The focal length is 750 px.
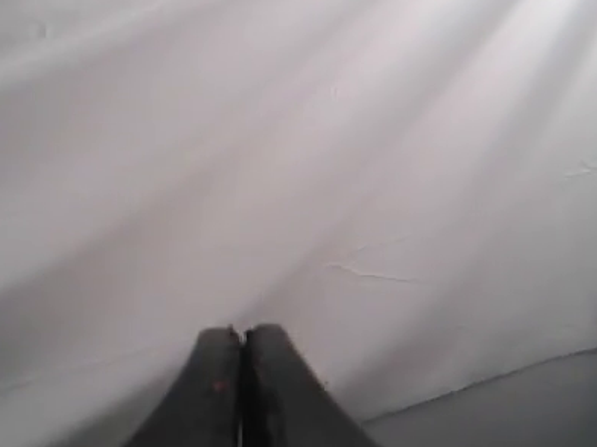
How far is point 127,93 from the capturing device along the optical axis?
0.882 meters

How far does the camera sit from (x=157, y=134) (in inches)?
35.35

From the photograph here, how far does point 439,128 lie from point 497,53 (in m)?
0.112

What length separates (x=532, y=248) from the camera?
1.006m

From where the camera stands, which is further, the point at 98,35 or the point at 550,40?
the point at 550,40

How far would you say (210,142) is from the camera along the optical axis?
910 millimetres

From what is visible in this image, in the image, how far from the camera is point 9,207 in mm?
893

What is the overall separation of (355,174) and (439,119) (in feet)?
0.403

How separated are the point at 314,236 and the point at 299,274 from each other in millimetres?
53

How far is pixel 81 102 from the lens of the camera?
87.6 centimetres

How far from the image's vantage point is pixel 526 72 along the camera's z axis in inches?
37.43

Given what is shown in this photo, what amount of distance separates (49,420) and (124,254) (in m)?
0.245

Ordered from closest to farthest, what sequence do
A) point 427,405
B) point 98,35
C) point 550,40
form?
point 98,35 < point 550,40 < point 427,405

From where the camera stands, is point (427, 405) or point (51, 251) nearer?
point (51, 251)

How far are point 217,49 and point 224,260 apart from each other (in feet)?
0.863

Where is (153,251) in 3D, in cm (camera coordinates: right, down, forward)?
(-18.3, 3.6, 93.0)

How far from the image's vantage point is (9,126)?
0.871 m

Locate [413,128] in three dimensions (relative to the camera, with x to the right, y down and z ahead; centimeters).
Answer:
(14.2, -11.8, 94.5)

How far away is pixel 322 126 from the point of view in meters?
0.927

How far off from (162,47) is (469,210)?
438 millimetres

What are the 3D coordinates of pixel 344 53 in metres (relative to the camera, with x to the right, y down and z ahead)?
(0.056, -0.205, 0.911)

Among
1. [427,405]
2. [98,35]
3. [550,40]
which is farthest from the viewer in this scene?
[427,405]

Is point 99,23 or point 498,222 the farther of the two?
point 498,222
